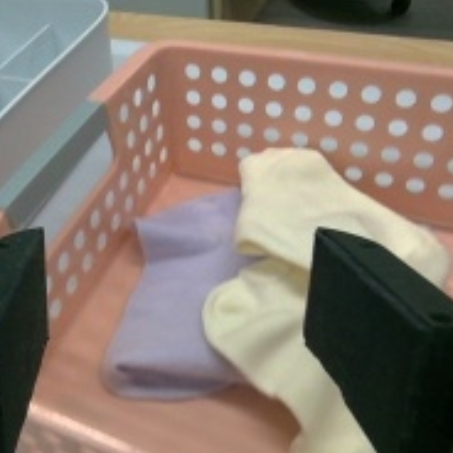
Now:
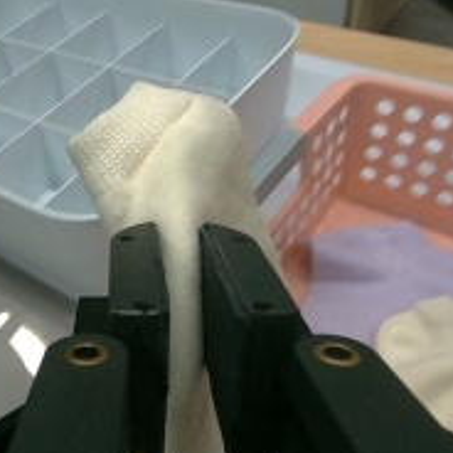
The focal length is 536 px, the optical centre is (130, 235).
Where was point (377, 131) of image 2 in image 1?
[192, 98]
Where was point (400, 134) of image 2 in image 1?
[213, 97]
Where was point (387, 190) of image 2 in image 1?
[216, 159]
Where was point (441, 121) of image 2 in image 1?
[246, 78]
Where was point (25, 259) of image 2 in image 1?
out of view
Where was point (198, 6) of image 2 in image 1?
out of view
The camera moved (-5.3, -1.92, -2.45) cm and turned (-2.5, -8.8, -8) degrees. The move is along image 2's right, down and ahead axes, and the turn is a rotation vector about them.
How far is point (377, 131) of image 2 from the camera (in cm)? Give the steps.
Match in image 1: (192, 98)
Lens distortion: small
Without the rotation = (192, 98) rotated by (2.5, 8.8, 8) degrees = (300, 84)
Parallax in x = 300 - 377 = -77 px
Pixels from centre = 300 - 130 = 170 px
Depth = (focal length * move right - pixels from centre * move ahead) / parallax = (536 * (-5.3) - 170 * (-2.45)) / (-77) = (-2840.8 - (-416.5)) / (-77) = -2424.3 / (-77) = 31.5 cm
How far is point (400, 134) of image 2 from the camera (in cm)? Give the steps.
Match in image 1: (213, 97)
Lens distortion: small
Without the rotation = (213, 97) rotated by (2.5, 8.8, 8) degrees = (323, 85)
Parallax in x = 323 - 400 = -77 px
Pixels from centre = 323 - 130 = 193 px
Depth = (focal length * move right - pixels from centre * move ahead) / parallax = (536 * (-5.3) - 193 * (-2.45)) / (-77) = (-2840.8 - (-472.85)) / (-77) = -2367.95 / (-77) = 30.8 cm
